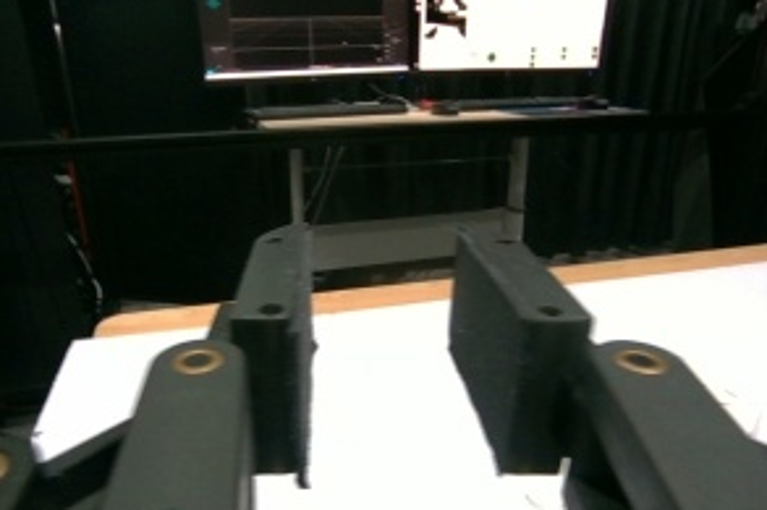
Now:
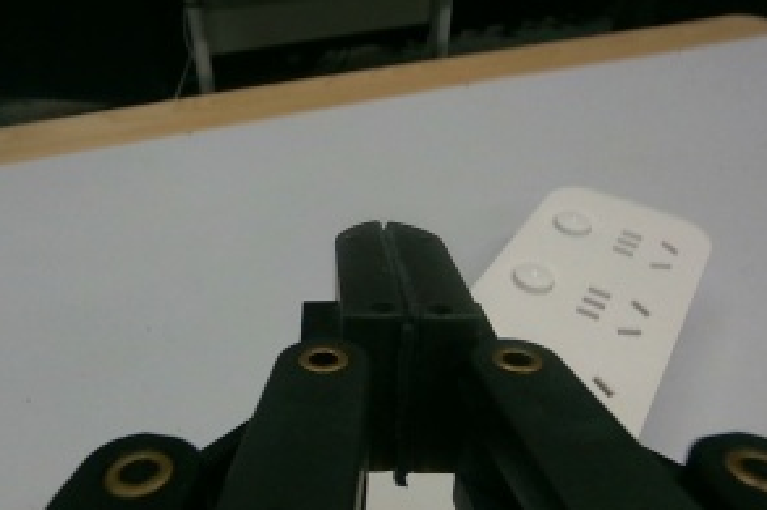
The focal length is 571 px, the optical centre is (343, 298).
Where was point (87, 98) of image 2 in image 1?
[197, 303]
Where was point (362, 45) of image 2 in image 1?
[440, 268]
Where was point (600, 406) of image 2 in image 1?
on the gripper
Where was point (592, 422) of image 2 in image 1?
on the gripper
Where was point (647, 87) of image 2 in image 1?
[705, 291]
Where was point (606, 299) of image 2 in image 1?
hidden
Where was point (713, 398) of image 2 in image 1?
out of view
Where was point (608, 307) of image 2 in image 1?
hidden
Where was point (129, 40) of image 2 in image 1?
[240, 258]
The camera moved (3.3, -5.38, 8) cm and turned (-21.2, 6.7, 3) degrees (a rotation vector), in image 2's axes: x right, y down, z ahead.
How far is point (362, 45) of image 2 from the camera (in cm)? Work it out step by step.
In image 1: (440, 268)
Lens distortion: small
With the camera's turn undone = (440, 268) rotated by (21.2, -6.7, -3) degrees = (370, 39)
Shift in x = 370 − 362 = 8 px, too small to triangulate
Depth by eye ≈ 199.9 cm
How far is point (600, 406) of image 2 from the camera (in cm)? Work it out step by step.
In image 1: it moves with the camera, so can't triangulate
Depth by eye ≈ 6.8 cm
